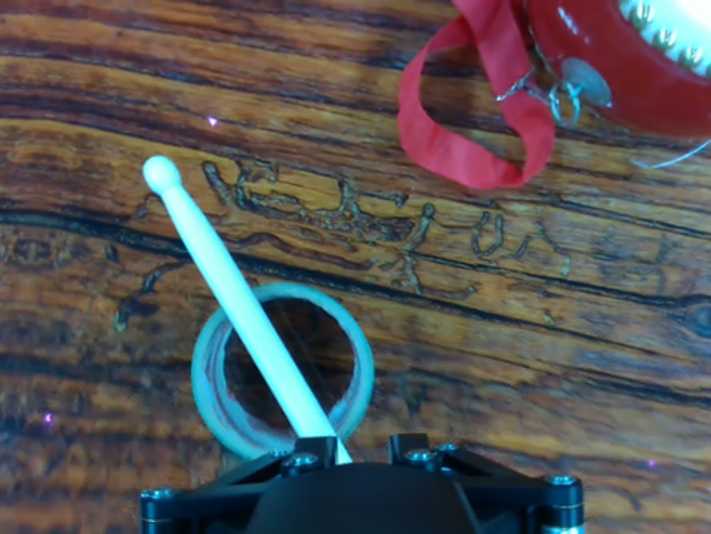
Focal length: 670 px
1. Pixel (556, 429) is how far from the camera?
About 37.5 centimeters
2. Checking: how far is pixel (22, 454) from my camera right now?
About 36.2 centimeters
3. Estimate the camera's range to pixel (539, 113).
About 36.9 centimeters
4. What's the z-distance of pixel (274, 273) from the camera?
About 37.4 centimeters
